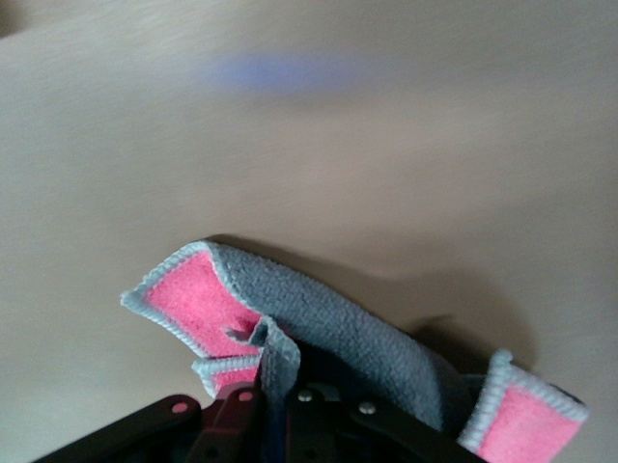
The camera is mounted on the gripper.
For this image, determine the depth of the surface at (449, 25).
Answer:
9.4 centimeters.
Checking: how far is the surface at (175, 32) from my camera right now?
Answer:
10.2 centimeters.
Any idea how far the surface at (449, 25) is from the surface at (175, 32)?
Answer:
7.3 centimeters.
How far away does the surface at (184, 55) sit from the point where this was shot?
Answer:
10.4 centimeters.
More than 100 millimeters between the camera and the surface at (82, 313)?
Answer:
Yes.
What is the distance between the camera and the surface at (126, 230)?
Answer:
13.8 centimeters.
